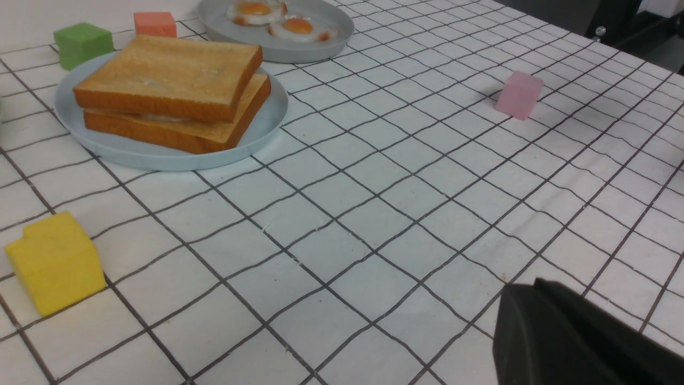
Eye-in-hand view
- Compare the depth of the spot at <438, 190> and the spot at <331, 268>; which is closer to the camera?
[A] the spot at <331, 268>
[B] the spot at <438, 190>
- [A]
- Tell me how far into the scene the spot at <388, 170> sits, measured from the camera.
[A] 420 millimetres
[B] 278 millimetres
[C] 184 millimetres
- [A]
- Tell which is farther away: the spot at <277, 288> or the spot at <107, 58>.
[A] the spot at <107, 58>
[B] the spot at <277, 288>
- [A]
- the depth at the spot at <337, 181>?
[A] 1521 millimetres
[B] 2993 millimetres
[C] 773 millimetres
[D] 393 millimetres
- [D]
- What's the distance to the spot at <432, 214> from the camera position?
[A] 199 millimetres
[B] 382 millimetres
- [B]
- Give me the direct distance from the spot at <331, 268> to the spot at <438, 190>.
[A] 142 millimetres
[B] 306 millimetres
- [A]
